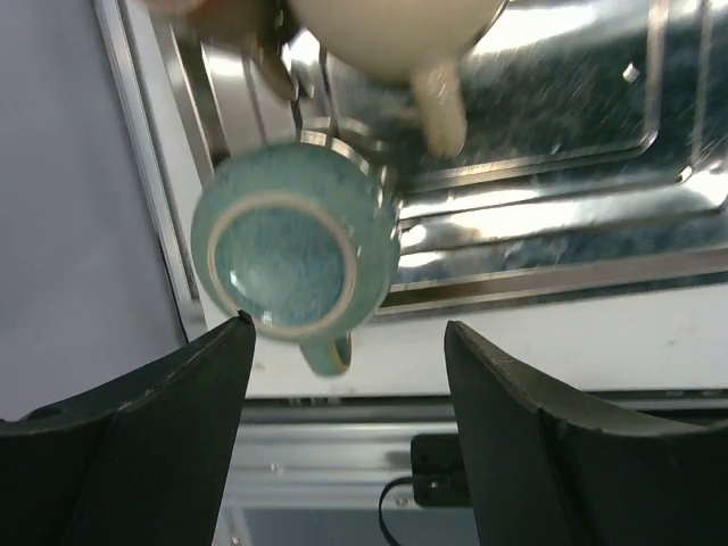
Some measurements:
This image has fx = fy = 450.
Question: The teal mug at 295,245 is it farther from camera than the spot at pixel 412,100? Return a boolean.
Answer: false

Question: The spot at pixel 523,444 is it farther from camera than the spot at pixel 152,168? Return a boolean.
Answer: false

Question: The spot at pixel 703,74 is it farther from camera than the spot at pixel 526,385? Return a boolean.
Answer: true

